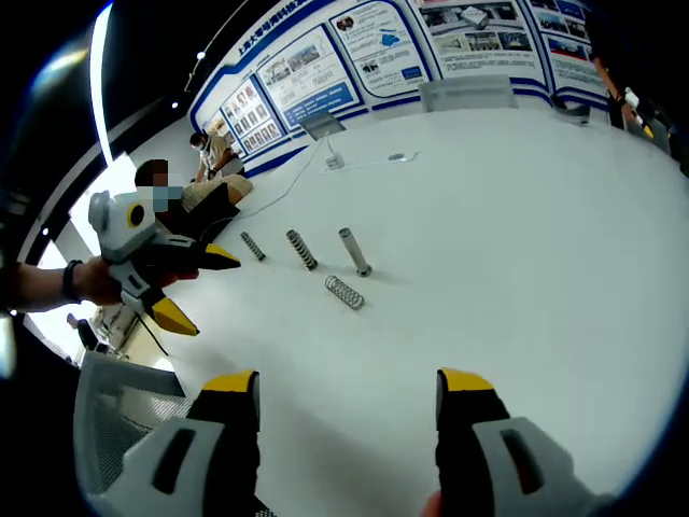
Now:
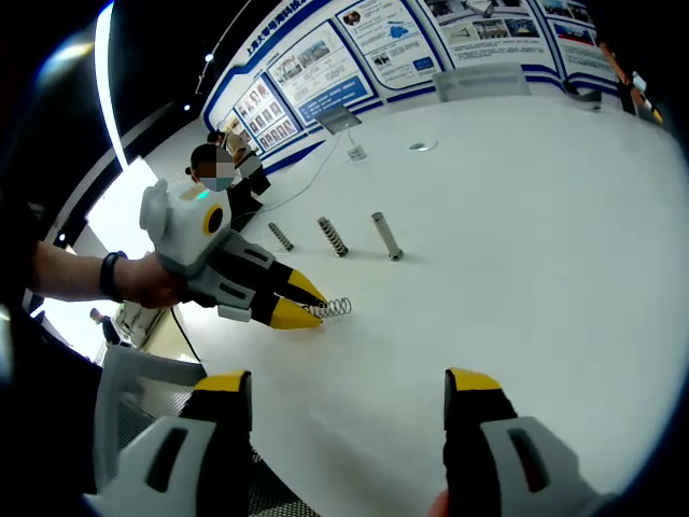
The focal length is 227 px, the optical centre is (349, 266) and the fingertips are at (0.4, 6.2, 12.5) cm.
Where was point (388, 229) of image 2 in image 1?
[355, 245]
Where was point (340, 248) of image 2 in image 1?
[309, 261]
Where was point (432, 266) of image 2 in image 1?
[401, 284]
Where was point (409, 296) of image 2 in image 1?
[377, 314]
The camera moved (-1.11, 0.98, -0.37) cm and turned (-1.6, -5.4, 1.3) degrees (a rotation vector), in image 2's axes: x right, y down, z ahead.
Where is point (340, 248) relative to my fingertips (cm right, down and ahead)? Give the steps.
Same point in image 1: (309, 261)
Lens distortion: small
Without the rotation = (309, 261) rotated by (1.6, 5.4, -1.3) degrees = (331, 255)
Parallax in x = 331 - 340 = -9 px, too small to triangulate
Estimated depth: about 29.1 cm
Right of the camera = (x - centre x) * depth / focal length = (340 - 349) * 29.1 / 227 = -1.2 cm
Down from the camera = (y - centre y) * depth / focal length = (248 - 266) * 29.1 / 227 = -2.3 cm
From the fingertips = (right, down, depth) - fingertips = (-1.2, -2.3, 29.1) - (0.4, 6.2, 12.5) = (-1.6, -8.5, 16.6) cm
Would the fingertips close on that exact spot? no
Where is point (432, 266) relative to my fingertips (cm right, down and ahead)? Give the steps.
Same point in image 1: (401, 284)
Lens distortion: small
Without the rotation = (401, 284) rotated by (1.6, 5.4, -1.3) degrees = (424, 277)
Parallax in y = 277 - 266 = 11 px
Pixels from centre = 277 - 266 = 11 px
Depth = (focal length * move down - pixels from centre * move ahead) / parallax = (227 * 0.98 - 11 * (-0.37)) / 11 = (222.46 - (-4.07)) / 11 = 226.53 / 11 = 20.6 cm
Right of the camera: about 7.9 cm
Down from the camera: about 0.0 cm
From the fingertips = (right, down, depth) - fingertips = (7.9, 0.0, 20.6) - (0.4, 6.2, 12.5) = (7.5, -6.2, 8.1) cm
Would the fingertips close on that exact spot? no
